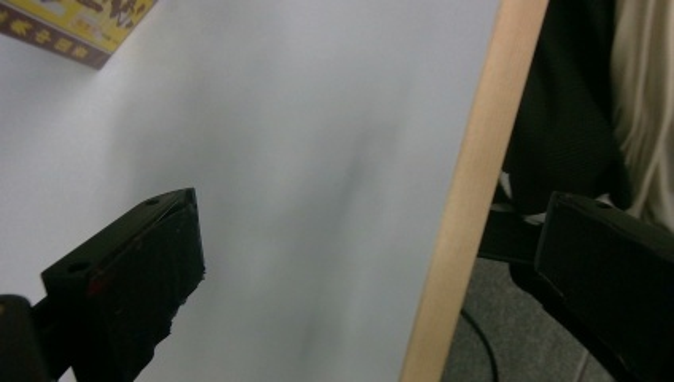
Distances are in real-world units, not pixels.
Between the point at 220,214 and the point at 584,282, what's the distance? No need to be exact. Roughly 17 cm.
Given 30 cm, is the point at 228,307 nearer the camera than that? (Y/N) Y.
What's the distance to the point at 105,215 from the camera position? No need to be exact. Roughly 19 cm.
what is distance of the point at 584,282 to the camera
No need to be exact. Roughly 8 cm.
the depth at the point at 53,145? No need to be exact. Roughly 18 cm.
